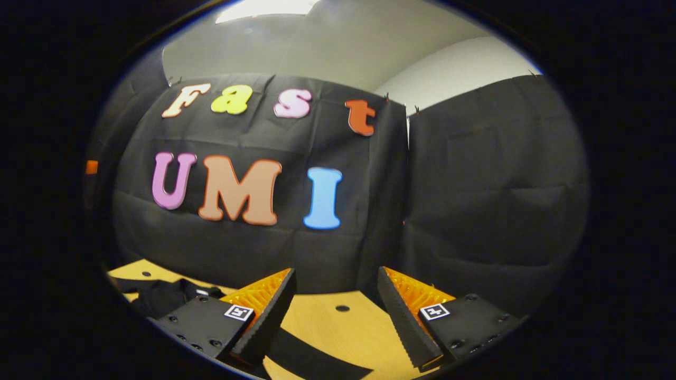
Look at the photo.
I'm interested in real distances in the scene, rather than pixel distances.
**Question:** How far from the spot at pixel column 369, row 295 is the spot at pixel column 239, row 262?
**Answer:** about 66.5 cm

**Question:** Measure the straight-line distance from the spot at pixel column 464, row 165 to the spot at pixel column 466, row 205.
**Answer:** about 22.4 cm

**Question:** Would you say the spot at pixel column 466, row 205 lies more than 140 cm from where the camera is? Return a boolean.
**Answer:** false

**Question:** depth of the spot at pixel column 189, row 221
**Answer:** about 56.3 cm

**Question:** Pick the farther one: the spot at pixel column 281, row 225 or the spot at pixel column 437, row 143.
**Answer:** the spot at pixel column 437, row 143

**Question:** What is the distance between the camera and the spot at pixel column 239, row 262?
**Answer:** about 62.1 cm

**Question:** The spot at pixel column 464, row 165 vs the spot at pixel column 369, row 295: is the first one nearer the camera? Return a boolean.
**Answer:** true

